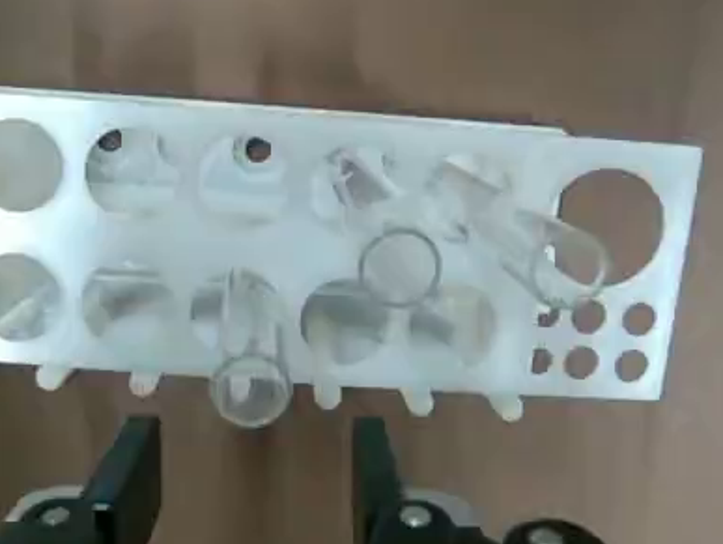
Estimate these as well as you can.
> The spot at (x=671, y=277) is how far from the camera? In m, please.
0.20 meters
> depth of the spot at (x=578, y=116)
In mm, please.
281 millimeters
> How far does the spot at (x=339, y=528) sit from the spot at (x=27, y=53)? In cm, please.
23 centimeters
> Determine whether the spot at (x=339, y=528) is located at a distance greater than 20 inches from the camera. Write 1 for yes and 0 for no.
0
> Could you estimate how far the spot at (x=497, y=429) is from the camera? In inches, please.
12 inches
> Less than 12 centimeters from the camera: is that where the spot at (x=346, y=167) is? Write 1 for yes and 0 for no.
0
